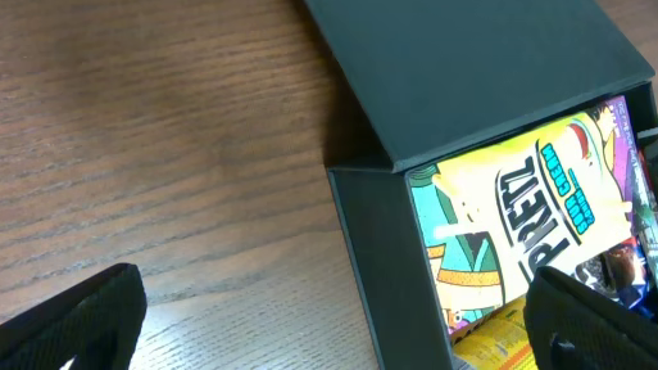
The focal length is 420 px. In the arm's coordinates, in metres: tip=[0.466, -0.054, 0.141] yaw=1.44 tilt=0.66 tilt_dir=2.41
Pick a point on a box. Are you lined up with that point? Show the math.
Box: pixel (480, 49)
Going straight down, the gripper lands at: (222, 216)
Gap right in the picture ≈ 0.123 m
Gap up in the picture ≈ 0.092 m
Picture right, in the arm's axes = (cos(yaw), sin(yaw)) = (cos(1.44), sin(1.44)) = (0.130, 0.991)
Picture up, in the arm's axes = (-sin(yaw), cos(yaw)) = (-0.991, 0.130)
Move = gap right * picture right + gap up * picture up = 0.123 * (0.130, 0.991) + 0.092 * (-0.991, 0.130) = (-0.075, 0.134) m
Goal = tip + move = (0.466, -0.054) + (-0.075, 0.134) = (0.391, 0.080) m
Length of the move = sqrt((-0.075)^2 + 0.134^2) = 0.154 m
Lined up (within 0.02 m)? 0.154 >= 0.02, so no
